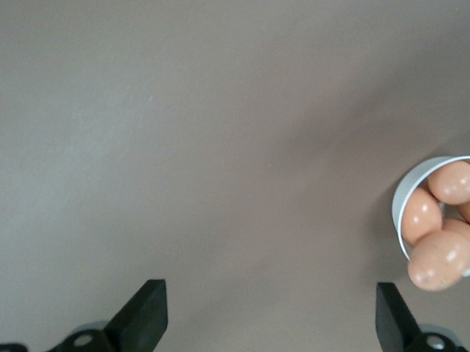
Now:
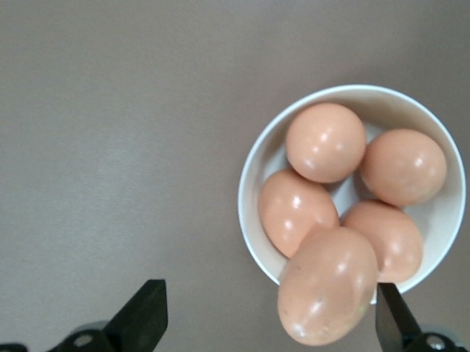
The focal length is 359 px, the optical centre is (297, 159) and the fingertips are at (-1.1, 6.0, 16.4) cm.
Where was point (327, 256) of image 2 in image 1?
[445, 245]
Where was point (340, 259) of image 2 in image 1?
[453, 248]
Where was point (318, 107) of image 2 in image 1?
[461, 163]
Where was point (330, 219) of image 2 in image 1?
[439, 224]
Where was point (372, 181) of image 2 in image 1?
out of view
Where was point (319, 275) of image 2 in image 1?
[438, 254]
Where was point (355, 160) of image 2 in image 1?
out of view
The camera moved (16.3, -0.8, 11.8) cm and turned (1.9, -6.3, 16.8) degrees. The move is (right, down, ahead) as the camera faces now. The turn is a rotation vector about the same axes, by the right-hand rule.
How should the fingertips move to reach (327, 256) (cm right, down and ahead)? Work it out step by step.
Match in image 1: (445, 245)
Lens distortion: small
Corrected for the turn = (445, 245) rotated by (-1.9, 6.3, -16.8) degrees = (516, 207)
Disparity in x = 516 − 327 = 189 px
Pixels from centre = 516 − 297 = 219 px
Depth = (focal length × move right − pixels from centre × move ahead) / disparity = (359 × 16.3 − 219 × 11.8) / 189 = (5851.7 − 2584.2) / 189 = 3267.5 / 189 = 17.3 cm
Right of the camera = (x − centre x) × depth / focal length = (327 − 297) × 17.3 / 359 = 1.4 cm
Down from the camera = (y − centre y) × depth / focal length = (256 − 159) × 17.3 / 359 = 4.7 cm
Offset = (right, down, depth) − fingertips = (1.4, 4.7, 17.3) − (-1.1, 6.0, 16.4) = (2.5, -1.3, 0.9) cm
Would the fingertips close on that exact spot? maybe
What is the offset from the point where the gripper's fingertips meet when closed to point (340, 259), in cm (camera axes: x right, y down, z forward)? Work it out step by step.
Match in image 1: (453, 248)
Lens distortion: small
Corrected for the turn = (453, 248) rotated by (-1.9, 6.3, -16.8) degrees = (526, 208)
Disparity in x = 526 − 340 = 186 px
Pixels from centre = 526 − 297 = 229 px
Depth = (focal length × move right − pixels from centre × move ahead) / disparity = (359 × 16.3 − 229 × 11.8) / 186 = (5851.7 − 2702.2) / 186 = 3149.5 / 186 = 16.9 cm
Right of the camera = (x − centre x) × depth / focal length = (340 − 297) × 16.9 / 359 = 2.0 cm
Down from the camera = (y − centre y) × depth / focal length = (259 − 159) × 16.9 / 359 = 4.7 cm
Offset = (right, down, depth) − fingertips = (2.0, 4.7, 16.9) − (-1.1, 6.0, 16.4) = (3.1, -1.3, 0.5) cm
Would the fingertips close on that exact spot? maybe
